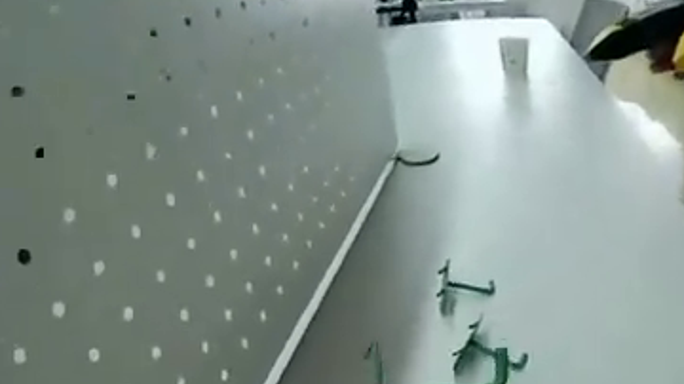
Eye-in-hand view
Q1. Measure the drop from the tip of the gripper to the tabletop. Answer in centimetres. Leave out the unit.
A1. 11.8

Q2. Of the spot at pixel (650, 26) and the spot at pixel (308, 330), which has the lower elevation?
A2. spot at pixel (308, 330)

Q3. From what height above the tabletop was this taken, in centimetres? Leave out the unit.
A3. 22.7

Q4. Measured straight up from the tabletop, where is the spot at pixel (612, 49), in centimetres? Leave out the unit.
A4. 16.5

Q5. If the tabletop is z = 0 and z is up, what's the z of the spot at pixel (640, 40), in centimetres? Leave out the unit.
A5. 17.4

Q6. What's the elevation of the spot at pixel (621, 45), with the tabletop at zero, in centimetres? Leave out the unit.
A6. 17.0

